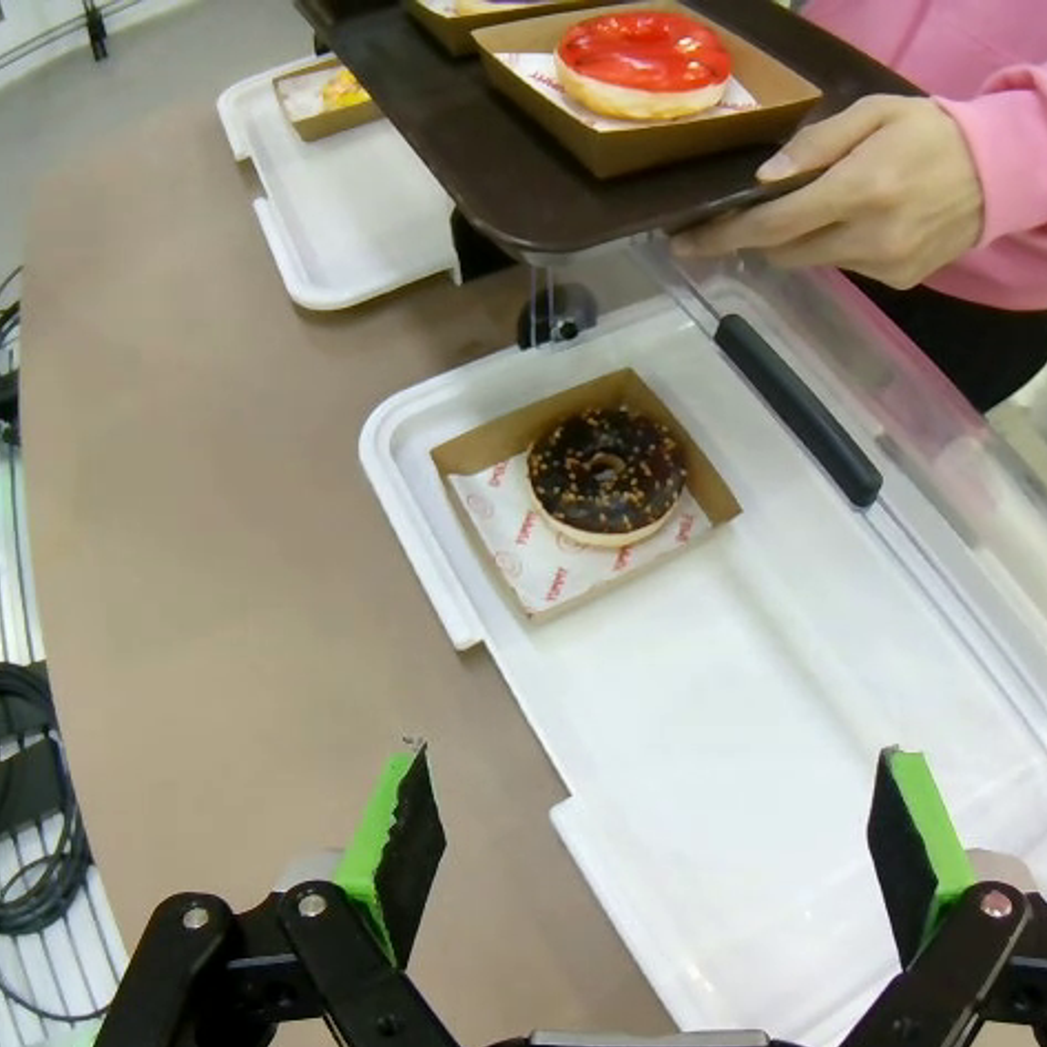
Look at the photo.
Before I do anything, I need to know how wide the chocolate donut at (x=605, y=470) is. Report lengths in cm. Answer in a sentence. The breadth of the chocolate donut at (x=605, y=470) is about 9.3 cm.
For this image, determine the depth of the chocolate donut at (x=605, y=470). Report lengths in cm. Answer in a sentence. As far as I can tell, the chocolate donut at (x=605, y=470) is 47.6 cm from the camera.
